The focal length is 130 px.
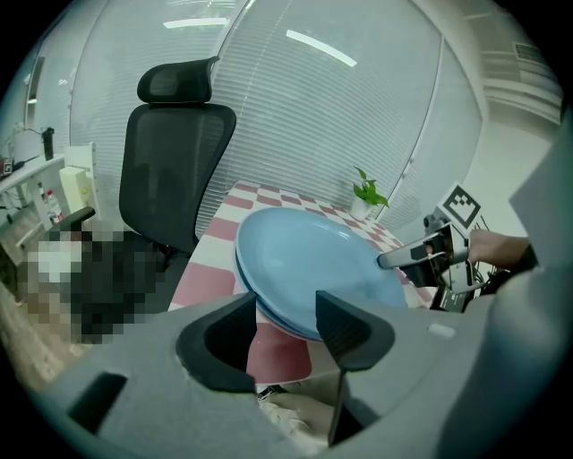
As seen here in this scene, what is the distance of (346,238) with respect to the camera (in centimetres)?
26.1

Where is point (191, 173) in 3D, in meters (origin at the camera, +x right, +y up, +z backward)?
(-0.291, 0.163, -0.345)

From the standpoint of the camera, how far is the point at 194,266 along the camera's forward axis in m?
0.167

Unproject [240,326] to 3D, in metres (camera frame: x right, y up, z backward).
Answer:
(-0.032, -0.070, -0.079)

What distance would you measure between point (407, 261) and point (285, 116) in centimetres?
61.5

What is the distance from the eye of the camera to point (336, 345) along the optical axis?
0.078m

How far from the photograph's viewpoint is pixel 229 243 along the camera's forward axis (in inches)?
9.12

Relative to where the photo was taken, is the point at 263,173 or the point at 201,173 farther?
the point at 263,173

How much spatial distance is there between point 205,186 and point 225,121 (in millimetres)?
198

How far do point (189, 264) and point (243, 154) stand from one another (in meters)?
0.515

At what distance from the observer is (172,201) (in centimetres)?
36.7

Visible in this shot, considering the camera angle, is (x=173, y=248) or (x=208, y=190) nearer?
(x=173, y=248)

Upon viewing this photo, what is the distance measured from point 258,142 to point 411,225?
1309mm

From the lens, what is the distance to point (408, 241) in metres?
1.047

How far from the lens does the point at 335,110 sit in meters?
0.460

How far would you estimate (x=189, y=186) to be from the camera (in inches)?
14.03

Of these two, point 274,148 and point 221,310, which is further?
point 274,148

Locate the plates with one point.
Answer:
[313,261]
